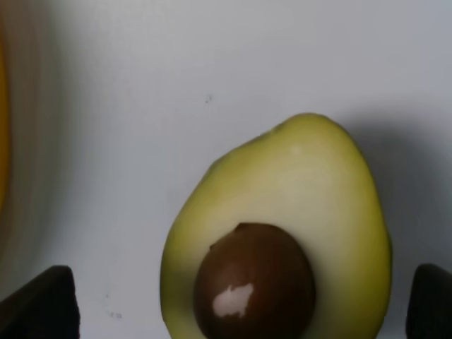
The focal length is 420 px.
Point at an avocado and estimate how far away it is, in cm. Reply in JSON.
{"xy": [282, 240], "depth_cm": 10.5}
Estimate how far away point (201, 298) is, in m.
0.105
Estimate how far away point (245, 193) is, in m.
0.110
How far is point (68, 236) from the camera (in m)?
0.168
